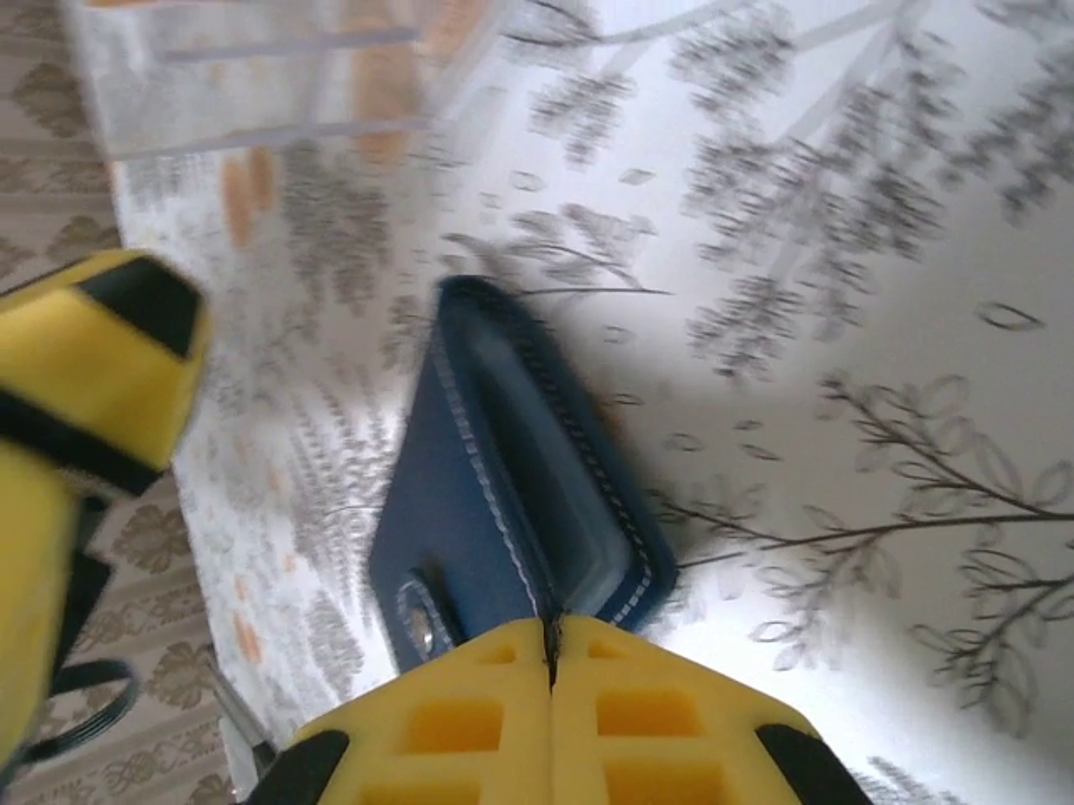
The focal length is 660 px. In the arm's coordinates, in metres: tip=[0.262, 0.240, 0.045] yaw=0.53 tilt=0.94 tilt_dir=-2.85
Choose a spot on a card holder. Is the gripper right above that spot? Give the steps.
Card holder: pixel (516, 515)
Going straight down, the gripper lands at: (629, 613)
Offset right in the image: about -0.014 m
Offset up in the image: about 0.015 m
Image right, in the arm's axes = (cos(yaw), sin(yaw)) = (cos(0.53), sin(0.53)) = (0.863, 0.506)
Image up, in the arm's axes = (-sin(yaw), cos(yaw)) = (-0.506, 0.863)
Move = offset right * image right + offset up * image up = -0.014 * (0.863, 0.506) + 0.015 * (-0.506, 0.863) = (-0.020, 0.006) m
New position = tip + move = (0.262, 0.240) + (-0.020, 0.006) = (0.242, 0.246) m
Distance to move = sqrt((-0.020)^2 + 0.006^2) = 0.021 m
Lined up (within 0.02 m)? 0.021 >= 0.02, so no
